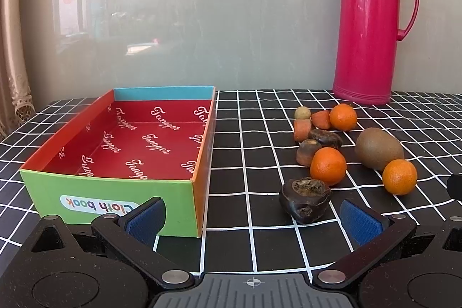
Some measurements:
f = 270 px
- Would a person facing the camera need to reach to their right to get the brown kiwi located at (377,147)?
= no
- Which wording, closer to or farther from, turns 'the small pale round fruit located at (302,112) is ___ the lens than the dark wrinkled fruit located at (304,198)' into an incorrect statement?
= closer to
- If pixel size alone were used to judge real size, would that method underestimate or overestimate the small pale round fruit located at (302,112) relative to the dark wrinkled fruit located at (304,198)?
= underestimate
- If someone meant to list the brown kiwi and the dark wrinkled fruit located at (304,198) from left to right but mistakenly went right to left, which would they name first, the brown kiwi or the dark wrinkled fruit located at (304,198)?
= the brown kiwi
